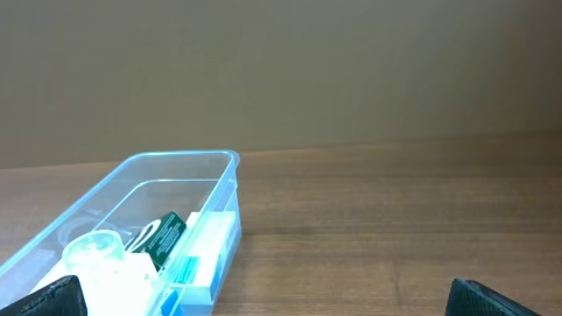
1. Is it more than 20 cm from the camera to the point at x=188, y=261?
yes
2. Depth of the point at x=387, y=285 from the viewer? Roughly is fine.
34 cm
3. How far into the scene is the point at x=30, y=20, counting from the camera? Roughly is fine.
57 cm
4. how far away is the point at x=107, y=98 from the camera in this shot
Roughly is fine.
62 cm
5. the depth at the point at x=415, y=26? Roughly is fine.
54 cm
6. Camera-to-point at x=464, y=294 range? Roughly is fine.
9 cm
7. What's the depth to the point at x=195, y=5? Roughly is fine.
55 cm
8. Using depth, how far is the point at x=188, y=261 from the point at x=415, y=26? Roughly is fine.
44 cm
